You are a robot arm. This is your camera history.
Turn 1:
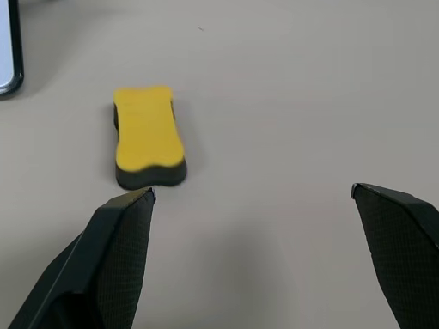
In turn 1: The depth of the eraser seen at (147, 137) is 178 millimeters.
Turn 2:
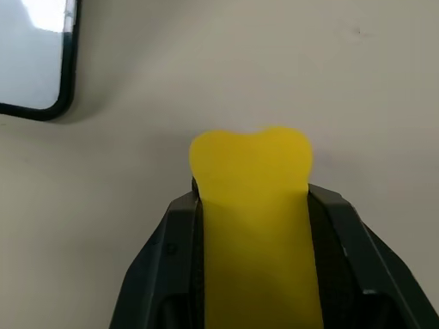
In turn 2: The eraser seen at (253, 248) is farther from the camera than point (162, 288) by 24 millimeters.
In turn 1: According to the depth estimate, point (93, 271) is 60 millimeters from the camera.
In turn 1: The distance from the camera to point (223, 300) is 130 millimeters.
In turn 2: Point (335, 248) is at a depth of 69 millimeters.
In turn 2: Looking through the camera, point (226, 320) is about 77 millimeters away.
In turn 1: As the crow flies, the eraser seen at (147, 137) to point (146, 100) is 29 millimeters.
